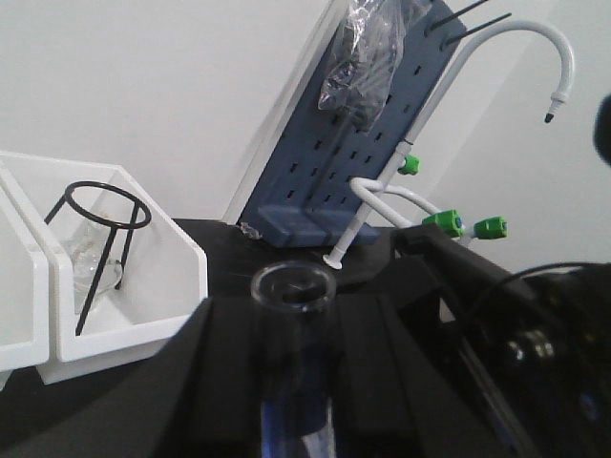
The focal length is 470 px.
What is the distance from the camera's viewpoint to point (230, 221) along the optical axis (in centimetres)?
86.9

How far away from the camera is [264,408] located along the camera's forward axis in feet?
0.318

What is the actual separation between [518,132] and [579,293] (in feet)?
4.146

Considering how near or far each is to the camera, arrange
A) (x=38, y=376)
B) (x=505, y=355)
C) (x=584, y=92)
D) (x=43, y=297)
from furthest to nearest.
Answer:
(x=584, y=92), (x=38, y=376), (x=43, y=297), (x=505, y=355)

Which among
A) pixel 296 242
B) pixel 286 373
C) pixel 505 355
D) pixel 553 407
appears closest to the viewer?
pixel 286 373

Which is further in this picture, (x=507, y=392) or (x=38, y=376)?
(x=38, y=376)

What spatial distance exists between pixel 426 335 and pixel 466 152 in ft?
4.222

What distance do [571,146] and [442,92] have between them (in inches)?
24.00

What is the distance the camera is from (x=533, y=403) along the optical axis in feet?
0.581

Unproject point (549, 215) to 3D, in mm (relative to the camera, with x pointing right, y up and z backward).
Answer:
(691, -10, -1253)

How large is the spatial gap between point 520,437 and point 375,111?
2.353ft

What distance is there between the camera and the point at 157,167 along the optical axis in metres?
0.700

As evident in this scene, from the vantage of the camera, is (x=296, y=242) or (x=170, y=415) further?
(x=296, y=242)

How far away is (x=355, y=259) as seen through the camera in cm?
102.9

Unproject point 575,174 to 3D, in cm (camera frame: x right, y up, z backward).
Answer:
(73.5, 9.6, -121.2)

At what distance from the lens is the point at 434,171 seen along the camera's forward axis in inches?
55.49

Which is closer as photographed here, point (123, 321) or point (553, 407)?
point (553, 407)

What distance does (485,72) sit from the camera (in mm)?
1257

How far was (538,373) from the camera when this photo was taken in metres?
0.180

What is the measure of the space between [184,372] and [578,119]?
1387 millimetres

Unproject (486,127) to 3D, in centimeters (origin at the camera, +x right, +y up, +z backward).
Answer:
(56.9, 24.3, -136.1)

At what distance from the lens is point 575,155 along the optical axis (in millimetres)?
1212

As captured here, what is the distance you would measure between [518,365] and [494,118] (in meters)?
1.302
